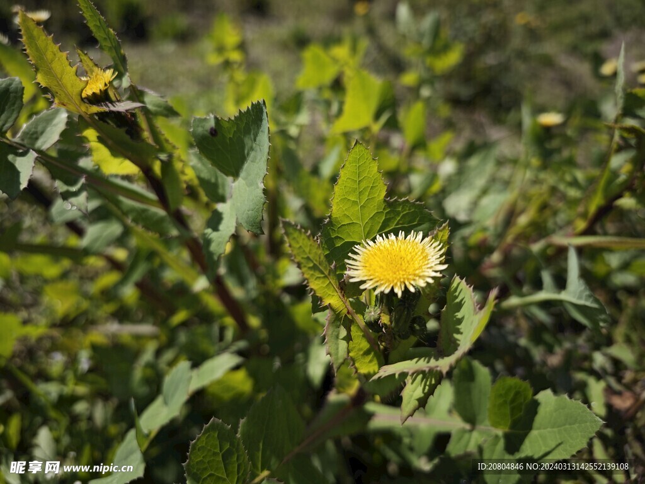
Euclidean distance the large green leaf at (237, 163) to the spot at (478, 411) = 11.5 cm
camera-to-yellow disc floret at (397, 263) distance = 15.1 cm
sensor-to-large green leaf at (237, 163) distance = 17.7 cm
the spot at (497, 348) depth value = 25.6 cm
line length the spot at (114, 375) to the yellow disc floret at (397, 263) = 15.2 cm
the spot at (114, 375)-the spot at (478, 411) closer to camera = the spot at (478, 411)
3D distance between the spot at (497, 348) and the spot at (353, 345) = 12.0 cm
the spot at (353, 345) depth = 15.8 cm
